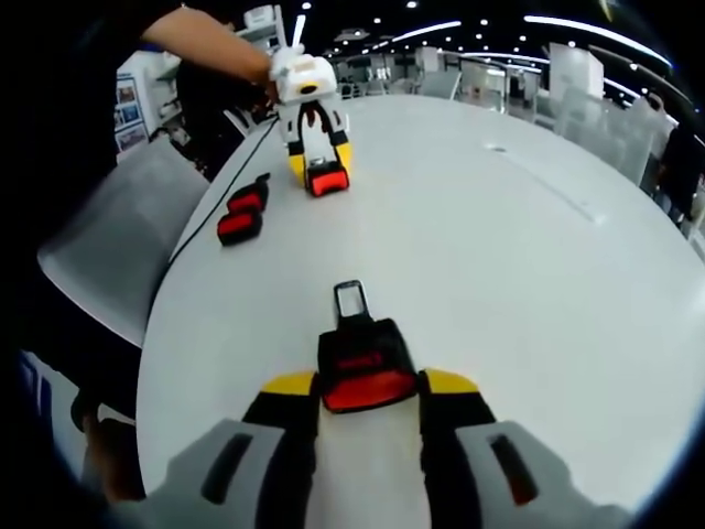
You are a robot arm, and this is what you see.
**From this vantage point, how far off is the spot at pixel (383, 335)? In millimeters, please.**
Approx. 123 mm.

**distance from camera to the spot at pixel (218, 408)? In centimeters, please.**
Approx. 11.5 cm.

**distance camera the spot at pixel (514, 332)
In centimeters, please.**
Approx. 13.0 cm.

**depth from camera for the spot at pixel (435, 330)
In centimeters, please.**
Approx. 14.3 cm.

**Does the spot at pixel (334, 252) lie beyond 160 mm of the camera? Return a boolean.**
True

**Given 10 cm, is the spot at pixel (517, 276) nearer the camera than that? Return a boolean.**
False

